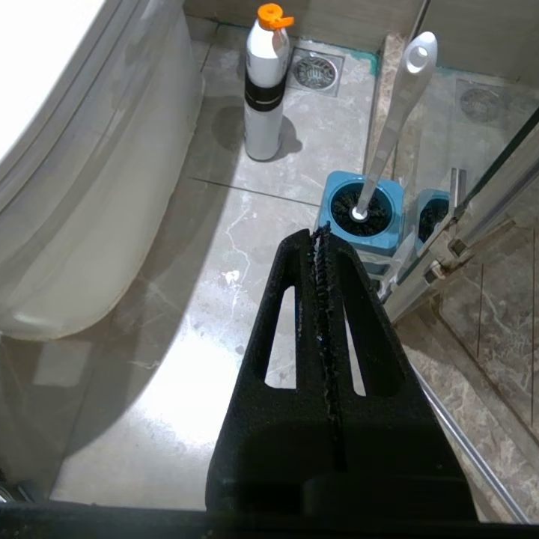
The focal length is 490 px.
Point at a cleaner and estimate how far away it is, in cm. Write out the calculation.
Position in the image: (265, 90)
Edge pixels: (244, 81), (286, 82)
Size in pixels = √((286 − 244)² + (82 − 81)²) = 42 px
True size ≈ 5.6 cm
Distance = focal length × true size ÷ size in pixels = 490 × 5.6 ÷ 42 = 65.3 cm
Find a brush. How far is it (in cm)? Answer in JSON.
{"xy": [395, 113], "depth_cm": 40.4}
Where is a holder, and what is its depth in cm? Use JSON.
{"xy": [364, 212], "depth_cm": 58.3}
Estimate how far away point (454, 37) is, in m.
0.80
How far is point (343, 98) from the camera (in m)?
0.86
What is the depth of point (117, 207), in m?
0.60
